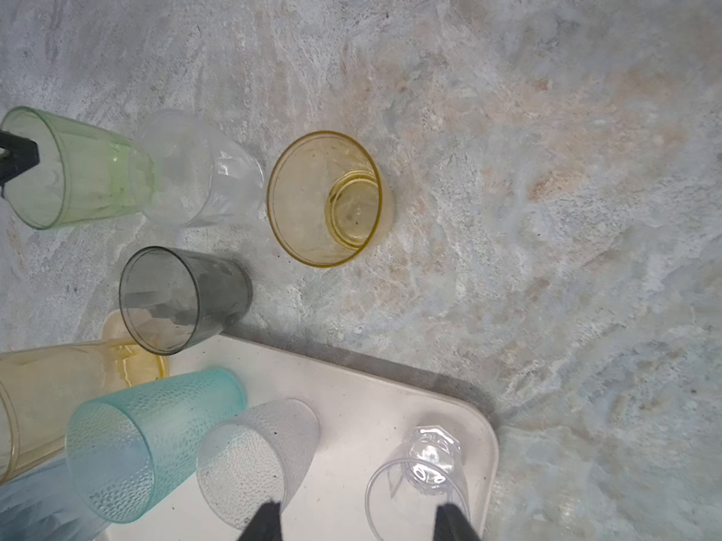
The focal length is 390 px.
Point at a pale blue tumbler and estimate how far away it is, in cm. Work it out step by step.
Location: (137, 431)
Endpoints: (119, 391), (189, 476)
Size in pixels = sqrt((189 - 119)^2 + (476 - 391)^2) = 110 px
Actual size ≈ 7.4 cm
Distance from the camera = focal length * actual size / size in pixels = 390 * 7.4 / 110 = 26.2 cm
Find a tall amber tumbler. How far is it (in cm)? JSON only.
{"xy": [4, 397], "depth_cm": 25.3}
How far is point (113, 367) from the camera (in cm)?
33.7
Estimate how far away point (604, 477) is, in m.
0.274
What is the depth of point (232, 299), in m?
0.315
